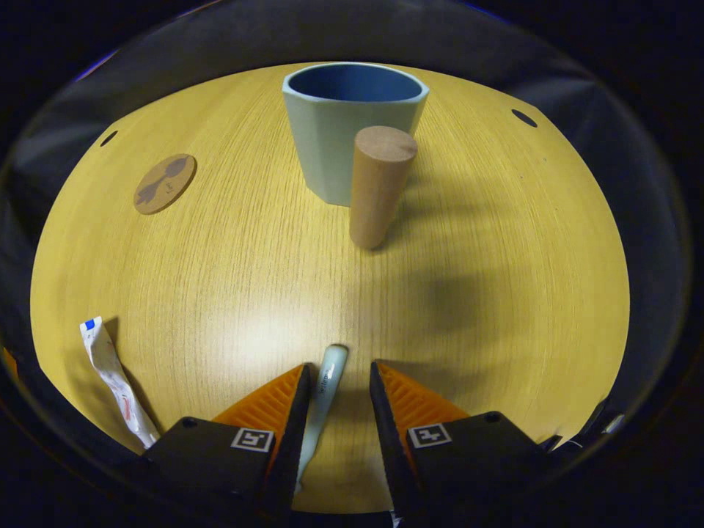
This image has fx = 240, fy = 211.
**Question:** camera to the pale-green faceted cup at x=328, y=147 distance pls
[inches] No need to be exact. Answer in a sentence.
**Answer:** It's about 4 inches away.

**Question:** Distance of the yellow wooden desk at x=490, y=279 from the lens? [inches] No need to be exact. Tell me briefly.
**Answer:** Estimated at 6 inches.

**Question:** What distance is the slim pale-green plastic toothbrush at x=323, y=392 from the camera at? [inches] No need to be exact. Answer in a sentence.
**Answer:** The slim pale-green plastic toothbrush at x=323, y=392 sits about 5 inches away.

